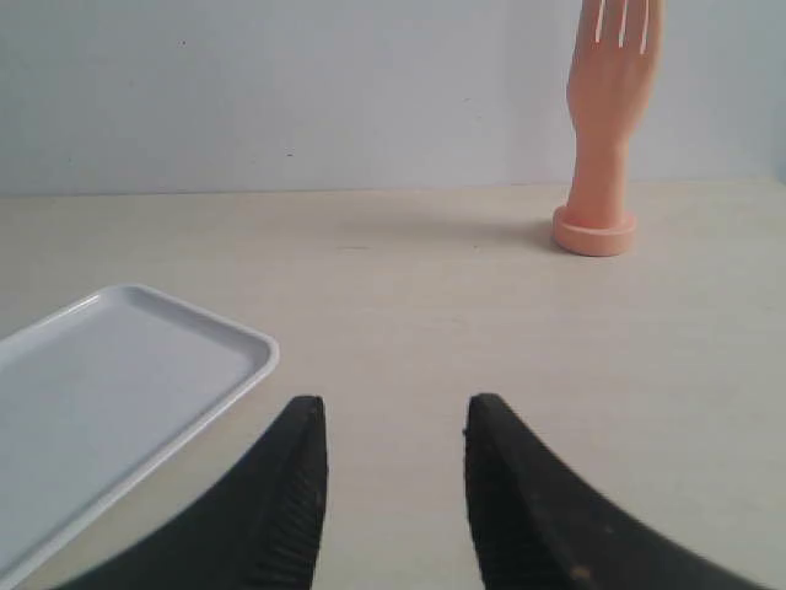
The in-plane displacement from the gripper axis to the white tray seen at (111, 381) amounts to 19.0 centimeters left and 14.3 centimeters down.
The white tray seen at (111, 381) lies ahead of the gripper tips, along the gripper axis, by 26.5 centimeters.
